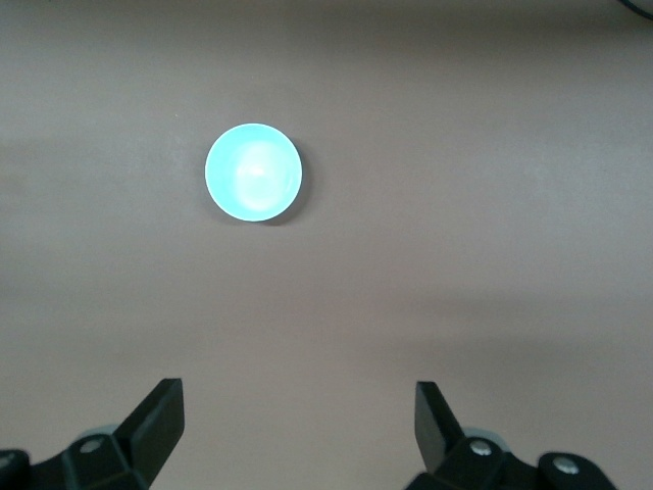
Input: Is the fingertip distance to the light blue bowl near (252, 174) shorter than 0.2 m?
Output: No.
